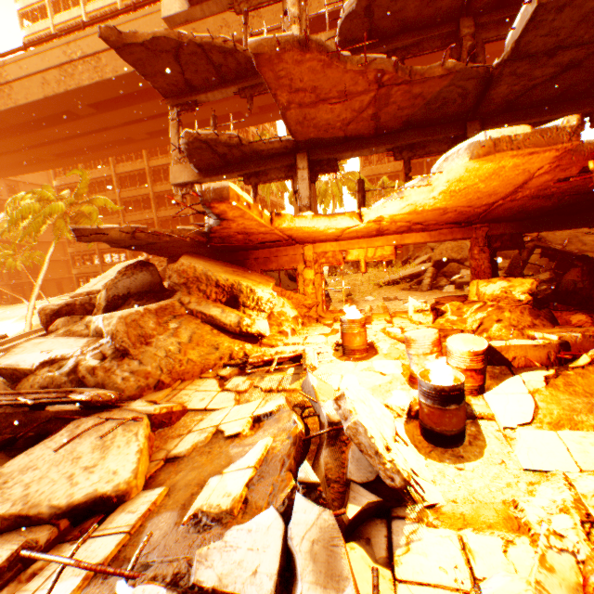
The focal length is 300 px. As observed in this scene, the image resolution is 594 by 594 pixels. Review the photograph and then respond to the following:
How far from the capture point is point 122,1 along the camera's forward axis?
111 feet

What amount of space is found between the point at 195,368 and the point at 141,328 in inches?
57.2

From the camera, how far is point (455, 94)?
739cm

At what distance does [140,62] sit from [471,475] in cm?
1301

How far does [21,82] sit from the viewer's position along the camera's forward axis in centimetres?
2139

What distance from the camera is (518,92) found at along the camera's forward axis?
731 cm

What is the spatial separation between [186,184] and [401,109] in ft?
24.8

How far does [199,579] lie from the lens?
5.39ft

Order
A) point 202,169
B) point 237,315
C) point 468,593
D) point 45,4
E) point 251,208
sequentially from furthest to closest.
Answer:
1. point 45,4
2. point 202,169
3. point 237,315
4. point 251,208
5. point 468,593

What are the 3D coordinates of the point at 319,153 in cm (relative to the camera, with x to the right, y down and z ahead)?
(73, -461, 955)

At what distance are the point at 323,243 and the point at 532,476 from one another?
296 inches

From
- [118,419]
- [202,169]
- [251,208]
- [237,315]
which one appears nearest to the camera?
[118,419]

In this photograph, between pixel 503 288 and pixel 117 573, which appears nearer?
pixel 117 573

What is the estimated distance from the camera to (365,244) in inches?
362

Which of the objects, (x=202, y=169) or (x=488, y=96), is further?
(x=202, y=169)

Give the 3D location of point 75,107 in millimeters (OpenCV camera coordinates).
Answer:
(-17142, -14698, 23000)

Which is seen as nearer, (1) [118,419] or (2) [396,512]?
(2) [396,512]

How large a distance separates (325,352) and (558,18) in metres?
7.44

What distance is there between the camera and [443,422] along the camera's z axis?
361 centimetres

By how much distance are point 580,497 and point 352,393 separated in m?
2.20

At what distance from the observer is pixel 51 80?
2089cm

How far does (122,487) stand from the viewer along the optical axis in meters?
3.26

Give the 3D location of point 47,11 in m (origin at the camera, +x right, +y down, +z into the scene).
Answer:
(-30.21, -34.59, 36.00)
